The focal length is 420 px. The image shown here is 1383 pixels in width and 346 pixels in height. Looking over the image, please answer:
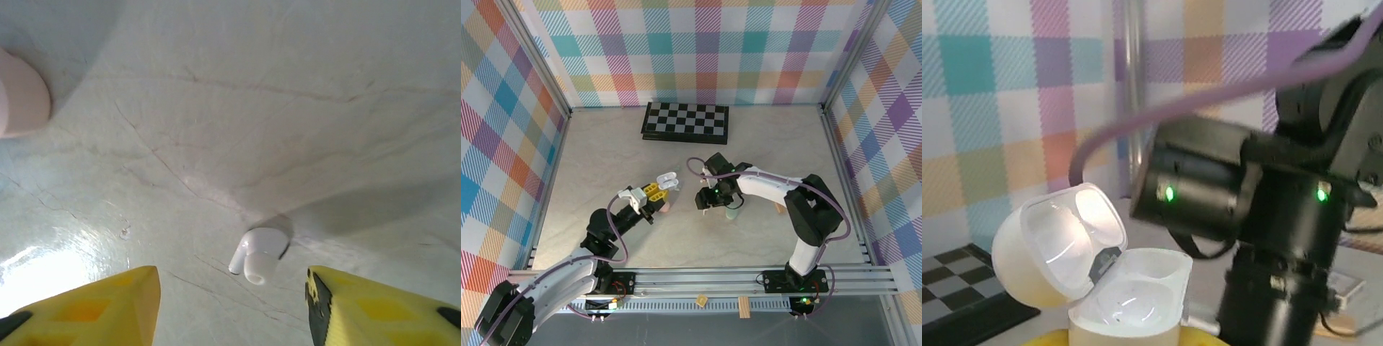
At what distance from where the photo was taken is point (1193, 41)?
865mm

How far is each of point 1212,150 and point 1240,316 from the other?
97 millimetres

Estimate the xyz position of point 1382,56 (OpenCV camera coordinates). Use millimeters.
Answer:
(109, -55, 211)

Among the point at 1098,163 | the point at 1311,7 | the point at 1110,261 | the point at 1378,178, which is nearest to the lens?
the point at 1110,261

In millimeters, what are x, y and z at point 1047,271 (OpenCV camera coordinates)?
(-18, 17, 71)

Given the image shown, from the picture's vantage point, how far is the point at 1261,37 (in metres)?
0.787

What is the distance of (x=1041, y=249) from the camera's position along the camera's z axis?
0.078 metres

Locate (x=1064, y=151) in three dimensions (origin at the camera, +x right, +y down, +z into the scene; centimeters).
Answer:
(-17.6, -4.3, 83.1)

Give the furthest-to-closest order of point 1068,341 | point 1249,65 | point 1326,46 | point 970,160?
point 1249,65, point 970,160, point 1326,46, point 1068,341

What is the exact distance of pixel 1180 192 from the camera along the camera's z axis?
228 mm

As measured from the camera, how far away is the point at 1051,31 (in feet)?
2.524

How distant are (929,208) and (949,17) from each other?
28.7cm

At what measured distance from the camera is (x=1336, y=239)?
0.804 feet

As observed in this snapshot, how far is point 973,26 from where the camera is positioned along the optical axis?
2.107 ft

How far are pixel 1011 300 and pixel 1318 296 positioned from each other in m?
0.352

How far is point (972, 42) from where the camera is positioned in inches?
25.39

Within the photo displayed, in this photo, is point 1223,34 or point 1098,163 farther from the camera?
point 1098,163

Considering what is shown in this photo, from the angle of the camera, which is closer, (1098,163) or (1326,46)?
(1326,46)

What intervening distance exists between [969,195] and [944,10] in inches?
11.13

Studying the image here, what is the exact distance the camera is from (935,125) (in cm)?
60.8

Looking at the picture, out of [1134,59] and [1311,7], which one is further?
[1134,59]

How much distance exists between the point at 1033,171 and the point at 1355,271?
1.821 ft

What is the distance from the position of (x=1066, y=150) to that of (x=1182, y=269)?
0.762 meters
